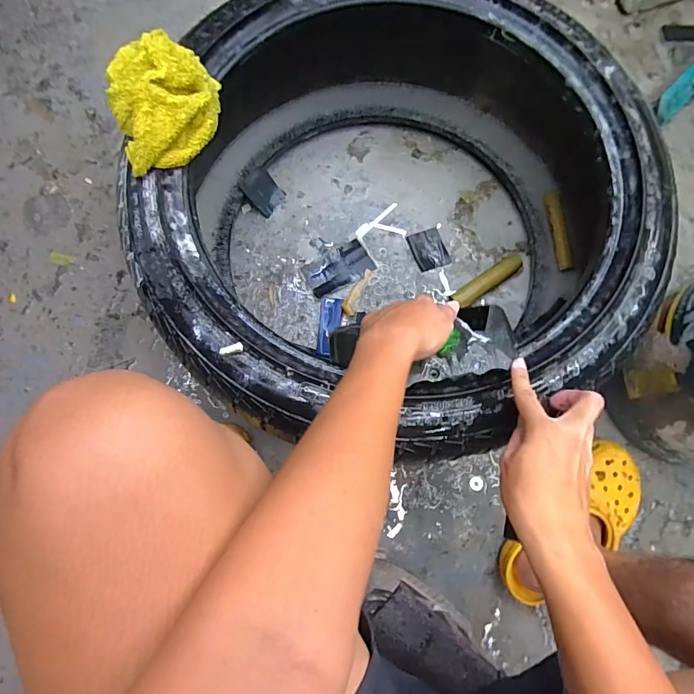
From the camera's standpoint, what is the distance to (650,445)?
62.5 centimetres

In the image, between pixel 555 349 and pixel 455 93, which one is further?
pixel 455 93

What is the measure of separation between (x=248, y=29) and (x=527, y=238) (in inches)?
20.95

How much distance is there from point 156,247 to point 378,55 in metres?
0.572

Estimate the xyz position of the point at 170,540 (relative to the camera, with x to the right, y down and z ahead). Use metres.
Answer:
(-0.081, 0.089, 0.197)

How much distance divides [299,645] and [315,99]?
2.743ft

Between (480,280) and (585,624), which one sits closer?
(585,624)

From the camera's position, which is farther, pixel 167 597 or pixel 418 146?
pixel 418 146

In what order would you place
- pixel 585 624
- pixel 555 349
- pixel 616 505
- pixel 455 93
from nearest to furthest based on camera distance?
pixel 585 624 → pixel 555 349 → pixel 616 505 → pixel 455 93

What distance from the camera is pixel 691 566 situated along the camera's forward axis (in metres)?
0.397

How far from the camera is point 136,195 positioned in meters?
0.486

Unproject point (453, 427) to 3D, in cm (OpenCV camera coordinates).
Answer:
(10.7, 8.1, 43.1)

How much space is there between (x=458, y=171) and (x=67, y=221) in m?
0.702

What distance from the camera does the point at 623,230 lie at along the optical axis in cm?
49.6

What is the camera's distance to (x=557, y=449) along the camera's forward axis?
1.122 ft

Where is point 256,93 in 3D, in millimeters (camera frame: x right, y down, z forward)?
(-158, -443, 747)

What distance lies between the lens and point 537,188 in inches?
29.46

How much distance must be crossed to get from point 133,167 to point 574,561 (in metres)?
0.557

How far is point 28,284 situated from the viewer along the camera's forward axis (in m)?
0.723

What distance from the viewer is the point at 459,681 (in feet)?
1.297

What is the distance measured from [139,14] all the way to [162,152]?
0.652m

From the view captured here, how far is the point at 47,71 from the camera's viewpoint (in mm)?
828

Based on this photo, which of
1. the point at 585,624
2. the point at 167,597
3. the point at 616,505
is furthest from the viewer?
the point at 616,505
